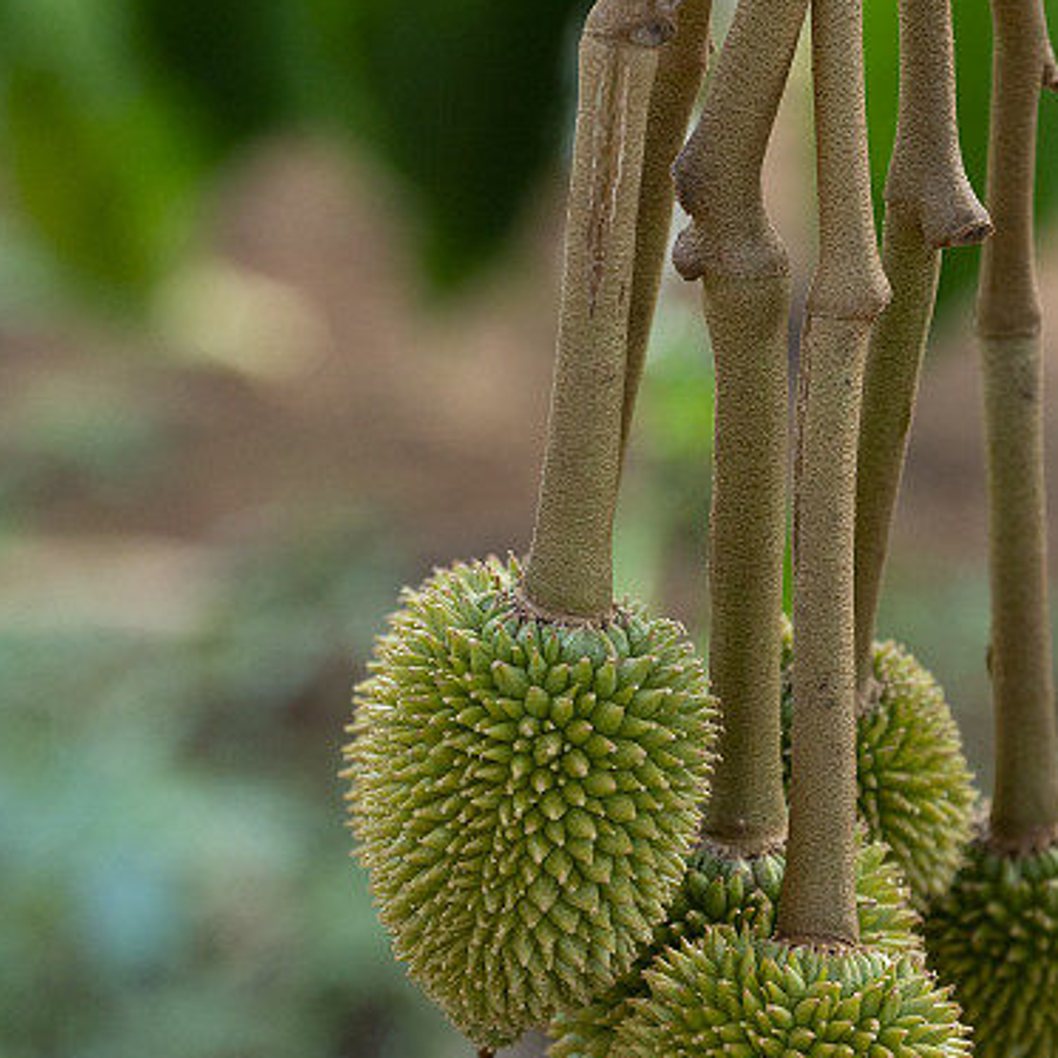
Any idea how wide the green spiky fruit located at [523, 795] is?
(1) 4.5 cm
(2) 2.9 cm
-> 1
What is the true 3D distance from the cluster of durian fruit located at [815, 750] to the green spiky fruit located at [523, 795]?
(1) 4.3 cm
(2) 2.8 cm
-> 1
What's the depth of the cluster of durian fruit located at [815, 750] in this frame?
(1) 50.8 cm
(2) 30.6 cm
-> 1
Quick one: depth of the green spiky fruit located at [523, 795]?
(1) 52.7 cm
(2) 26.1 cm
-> 1
